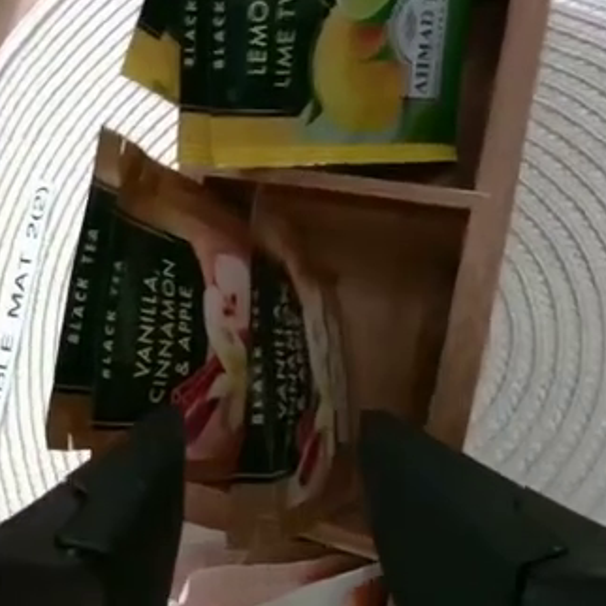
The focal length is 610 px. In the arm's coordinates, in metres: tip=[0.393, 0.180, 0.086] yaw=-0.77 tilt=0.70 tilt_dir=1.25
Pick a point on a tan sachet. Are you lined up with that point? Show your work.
Tan sachet: at (168, 337)
Where the gripper would land, going straight down: (350, 462)
Gap right in the image ≈ -0.026 m
Gap up in the image ≈ 0.022 m
Image right, in the arm's axes = (cos(yaw), sin(yaw)) = (cos(-0.77), sin(-0.77)) = (0.718, -0.696)
Image up, in the arm's axes = (-sin(yaw), cos(yaw)) = (0.696, 0.718)
Move = gap right × image right + gap up × image up = -0.026 × (0.718, -0.696) + 0.022 × (0.696, 0.718) = (-0.003, 0.034) m
Target = tip + move = (0.393, 0.180) + (-0.003, 0.034) = (0.390, 0.214) m
Length of the move = √((-0.003)² + 0.034²) = 0.034 m
Lined up (within 0.02 m)? 0.034 ≥ 0.02, so no
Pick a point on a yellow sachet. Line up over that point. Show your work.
Yellow sachet: at (309, 74)
Where the gripper would land, going straight down: (350, 462)
Gap right in the image ≈ 0.006 m (measured parallel to the ground, though from here the point appears left of the landing spot)
Gap up in the image ≈ 0.085 m
Image right, in the arm's axes = (cos(yaw), sin(yaw)) = (cos(-0.77), sin(-0.77)) = (0.718, -0.696)
Image up, in the arm's axes = (-sin(yaw), cos(yaw)) = (0.696, 0.718)
Move = gap right × image right + gap up × image up = 0.006 × (0.718, -0.696) + 0.085 × (0.696, 0.718) = (0.063, 0.057) m
Target = tip + move = (0.393, 0.180) + (0.063, 0.057) = (0.456, 0.237) m
Length of the move = √(0.063² + 0.057²) = 0.085 m
Lined up to begin with (within 0.02 m)? 0.085 ≥ 0.02, so no
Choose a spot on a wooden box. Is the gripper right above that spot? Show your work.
Wooden box: at (478, 271)
Where the gripper would land, going straight down: (350, 462)
Gap right in the image ≈ 0.037 m
Gap up in the image ≈ 0.036 m
Image right, in the arm's axes = (cos(yaw), sin(yaw)) = (cos(-0.77), sin(-0.77)) = (0.718, -0.696)
Image up, in the arm's axes = (-sin(yaw), cos(yaw)) = (0.696, 0.718)
Move = gap right × image right + gap up × image up = 0.037 × (0.718, -0.696) + 0.036 × (0.696, 0.718) = (0.052, 0.000) m
Target = tip + move = (0.393, 0.180) + (0.052, 0.000) = (0.445, 0.180) m
Length of the move = √(0.052² + 0.000²) = 0.052 m
Lined up (within 0.02 m)? 0.052 ≥ 0.02, so no
